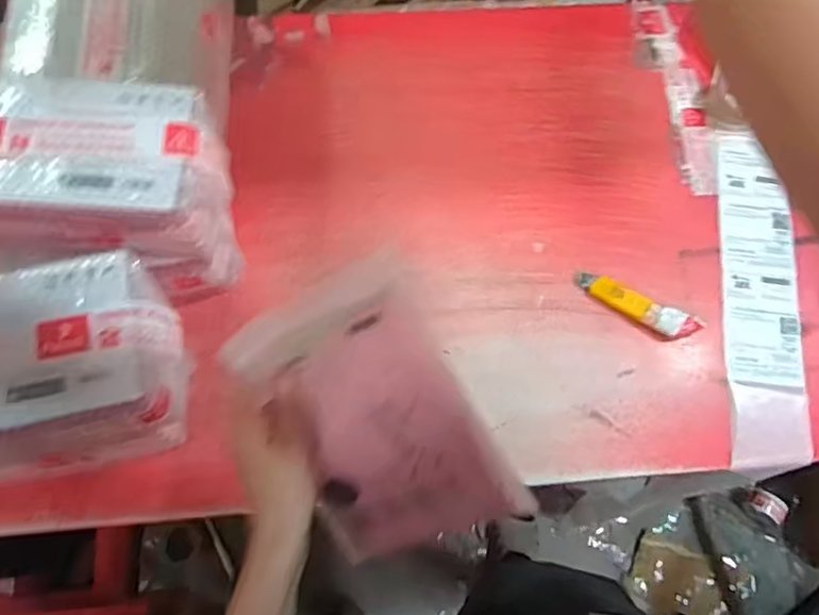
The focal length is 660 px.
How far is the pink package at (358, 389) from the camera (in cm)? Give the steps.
Edge pixels: (318, 283), (460, 532)
Real size parallel to the image plane ≈ 23.3 cm
Size in pixels = √((460 − 318)² + (532 − 283)²) = 287 px
Depth = focal length × real size / size in pixels = 660 × 23.3 / 287 = 53.6 cm
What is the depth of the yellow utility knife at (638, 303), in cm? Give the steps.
Edge pixels: (574, 279), (694, 333)
Real size parallel to the image plane ≈ 17.0 cm
Size in pixels = √((694 − 574)² + (333 − 279)²) = 132 px
Depth = focal length × real size / size in pixels = 660 × 17.0 / 132 = 85.0 cm
